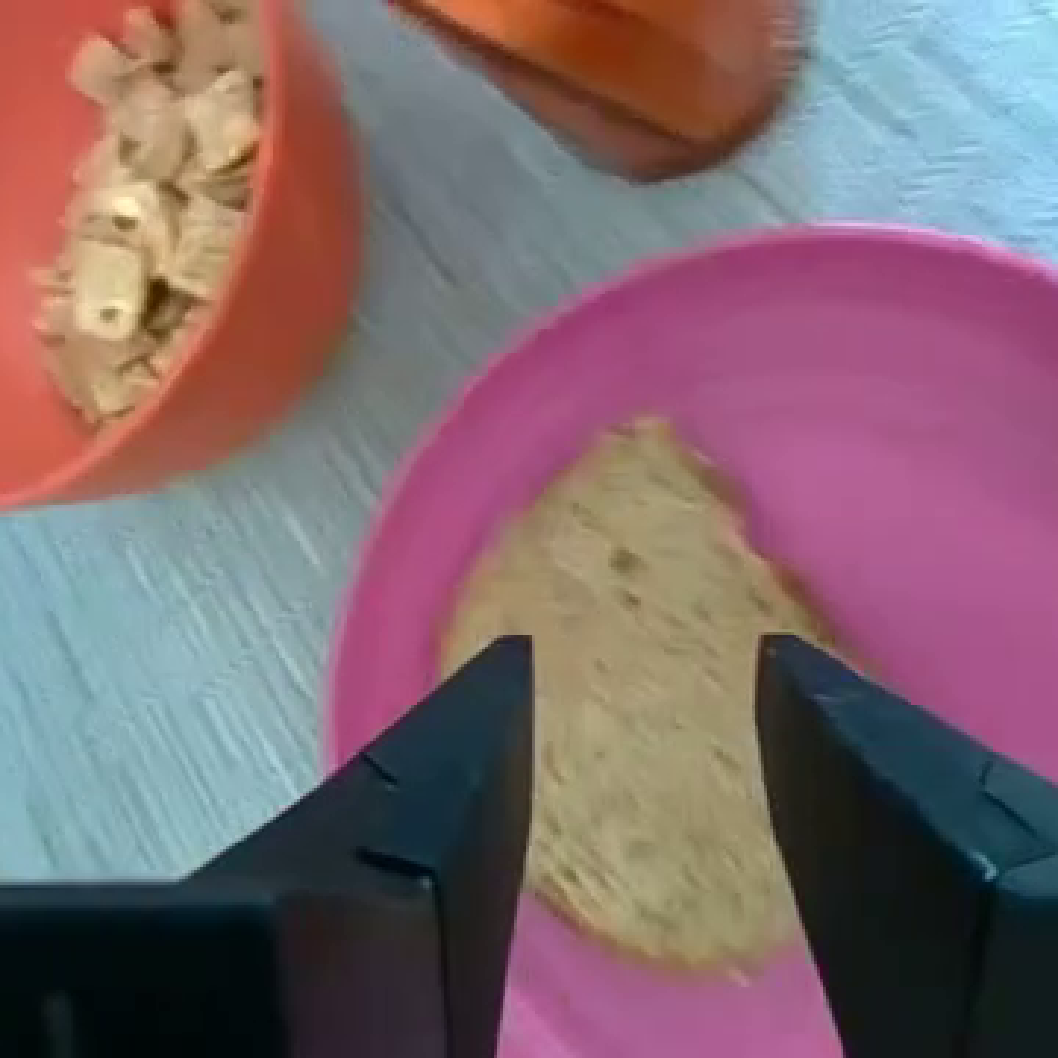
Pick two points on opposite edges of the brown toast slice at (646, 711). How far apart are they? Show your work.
Real size ≈ 9.8 cm
Opposite edges: (511, 524), (795, 918)
Apparent size = √((795 − 511)² + (918 − 524)²) = 486 px
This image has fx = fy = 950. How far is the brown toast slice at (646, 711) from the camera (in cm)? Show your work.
Distance = focal length × real size / apparent size = 950 × 9.8 / 486 = 19.2 cm
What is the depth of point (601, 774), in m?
0.191
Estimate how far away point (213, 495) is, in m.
0.263
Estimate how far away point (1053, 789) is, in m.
0.070
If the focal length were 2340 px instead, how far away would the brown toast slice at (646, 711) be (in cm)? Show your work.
Distance = focal length × real size / apparent size = 2340 × 9.8 / 486 = 47.2 cm
